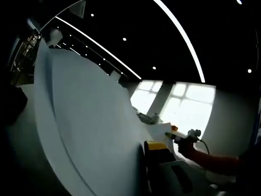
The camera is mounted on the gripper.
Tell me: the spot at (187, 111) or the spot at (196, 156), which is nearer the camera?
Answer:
the spot at (196, 156)
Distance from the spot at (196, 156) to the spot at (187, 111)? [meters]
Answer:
about 2.45 m
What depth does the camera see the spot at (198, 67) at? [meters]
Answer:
about 1.63 m
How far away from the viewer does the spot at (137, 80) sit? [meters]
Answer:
about 5.67 m
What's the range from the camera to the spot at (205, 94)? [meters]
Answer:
about 1.98 m
